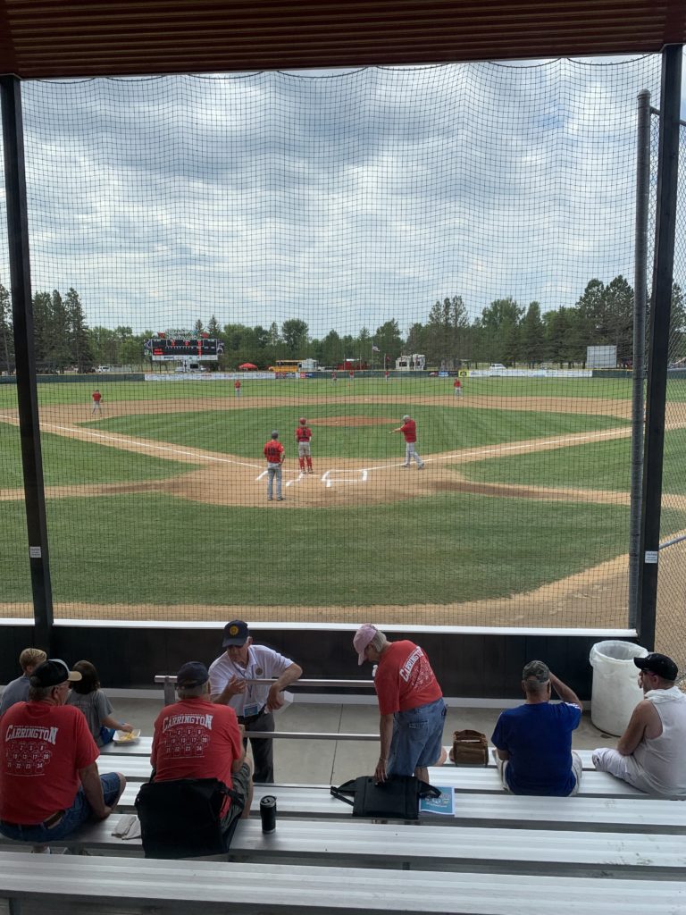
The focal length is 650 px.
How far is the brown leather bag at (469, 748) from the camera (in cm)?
398.0
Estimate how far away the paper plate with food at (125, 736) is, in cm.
455.5
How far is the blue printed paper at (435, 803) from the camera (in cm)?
296.5
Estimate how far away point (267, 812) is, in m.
2.584
